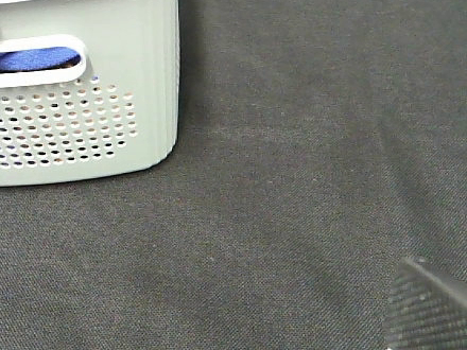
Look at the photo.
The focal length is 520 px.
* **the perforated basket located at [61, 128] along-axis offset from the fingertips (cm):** 27
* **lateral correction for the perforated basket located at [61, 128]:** left
